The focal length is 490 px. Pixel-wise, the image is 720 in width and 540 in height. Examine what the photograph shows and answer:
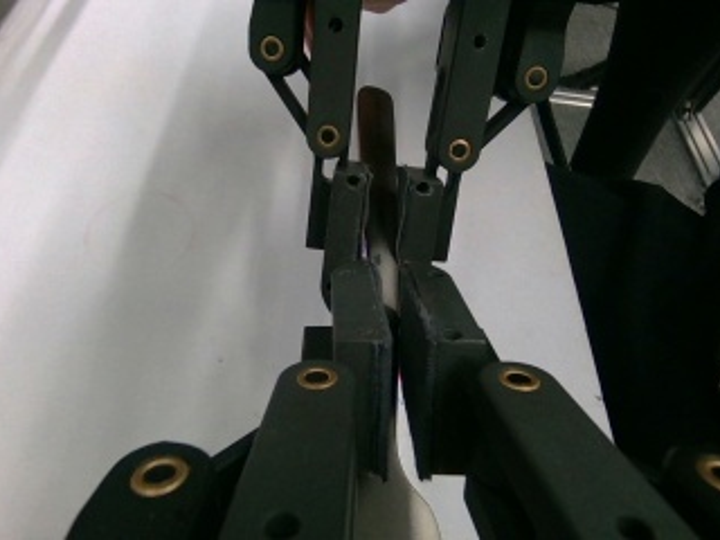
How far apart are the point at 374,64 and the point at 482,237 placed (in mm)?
111

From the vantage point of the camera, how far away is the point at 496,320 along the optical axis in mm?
182

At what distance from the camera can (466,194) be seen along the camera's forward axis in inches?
8.31

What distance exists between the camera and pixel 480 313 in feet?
0.598

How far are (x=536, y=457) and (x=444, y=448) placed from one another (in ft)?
0.078

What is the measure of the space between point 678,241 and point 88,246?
298mm

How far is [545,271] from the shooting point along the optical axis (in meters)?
0.196

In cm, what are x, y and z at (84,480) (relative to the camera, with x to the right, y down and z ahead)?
(-8.0, 6.1, 13.8)

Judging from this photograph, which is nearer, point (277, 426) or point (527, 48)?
point (277, 426)

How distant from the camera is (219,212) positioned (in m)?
0.191

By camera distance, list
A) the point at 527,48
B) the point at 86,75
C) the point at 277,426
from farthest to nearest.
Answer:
the point at 86,75
the point at 527,48
the point at 277,426

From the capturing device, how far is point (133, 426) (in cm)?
14.7

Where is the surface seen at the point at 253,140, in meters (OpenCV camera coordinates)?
(-0.047, -0.057, 0.212)

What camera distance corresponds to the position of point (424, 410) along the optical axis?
77 mm

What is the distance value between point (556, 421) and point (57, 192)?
0.197m

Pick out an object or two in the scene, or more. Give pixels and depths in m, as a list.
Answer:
- metal widens (410,511): 0.084 m

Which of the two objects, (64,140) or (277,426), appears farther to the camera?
(64,140)

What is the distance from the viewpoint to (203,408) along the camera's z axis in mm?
153
